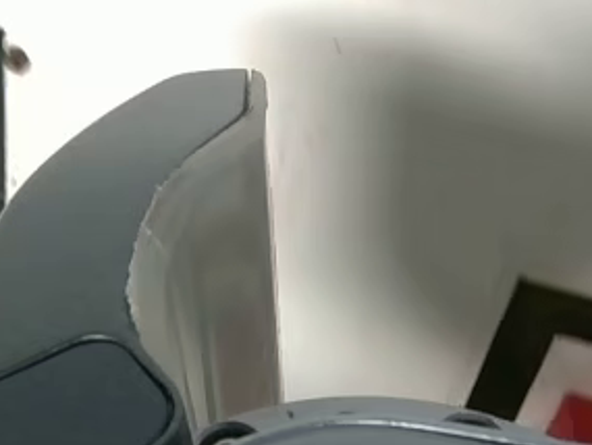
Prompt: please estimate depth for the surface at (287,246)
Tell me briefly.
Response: That's 266 millimetres.

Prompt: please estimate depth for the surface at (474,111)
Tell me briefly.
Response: That's 230 millimetres.

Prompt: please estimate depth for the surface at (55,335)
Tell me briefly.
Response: That's 76 millimetres.

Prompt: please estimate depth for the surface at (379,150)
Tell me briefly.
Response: That's 242 millimetres.

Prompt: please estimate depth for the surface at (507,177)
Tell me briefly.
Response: That's 240 millimetres.

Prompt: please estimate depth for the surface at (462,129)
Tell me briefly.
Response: That's 234 millimetres.

